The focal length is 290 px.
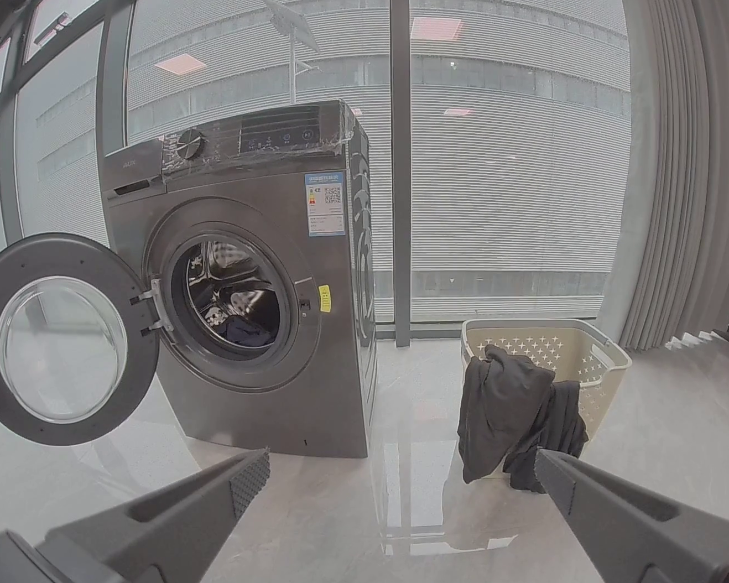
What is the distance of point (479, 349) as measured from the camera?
0.737 metres

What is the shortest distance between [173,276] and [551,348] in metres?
0.992

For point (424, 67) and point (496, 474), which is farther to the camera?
point (424, 67)

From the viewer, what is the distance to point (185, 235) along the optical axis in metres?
0.560

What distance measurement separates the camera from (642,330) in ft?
3.242

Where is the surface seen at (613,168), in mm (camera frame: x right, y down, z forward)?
(1133, -600, 987)

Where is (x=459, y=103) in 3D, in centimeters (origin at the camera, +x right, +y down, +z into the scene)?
(36.8, -77.7, 101.7)

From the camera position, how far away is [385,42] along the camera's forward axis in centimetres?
99.1

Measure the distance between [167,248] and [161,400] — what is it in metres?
0.753

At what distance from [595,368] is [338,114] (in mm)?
826

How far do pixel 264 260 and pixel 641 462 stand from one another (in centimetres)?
113.4

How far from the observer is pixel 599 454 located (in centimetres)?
59.0

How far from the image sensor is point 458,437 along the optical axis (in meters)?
0.759

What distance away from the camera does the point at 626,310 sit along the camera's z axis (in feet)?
3.220

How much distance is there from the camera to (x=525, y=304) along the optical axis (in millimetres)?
1311

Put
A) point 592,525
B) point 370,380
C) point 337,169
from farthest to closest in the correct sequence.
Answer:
point 370,380
point 337,169
point 592,525

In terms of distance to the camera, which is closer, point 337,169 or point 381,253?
point 337,169

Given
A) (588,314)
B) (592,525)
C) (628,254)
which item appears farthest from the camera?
(588,314)

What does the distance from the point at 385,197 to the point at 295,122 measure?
737 millimetres

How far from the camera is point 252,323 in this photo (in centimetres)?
82.8

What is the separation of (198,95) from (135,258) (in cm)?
102.6

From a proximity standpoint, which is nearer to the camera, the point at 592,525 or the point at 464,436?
the point at 592,525

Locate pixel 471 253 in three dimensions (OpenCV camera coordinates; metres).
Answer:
(0.481, -0.177, 1.243)
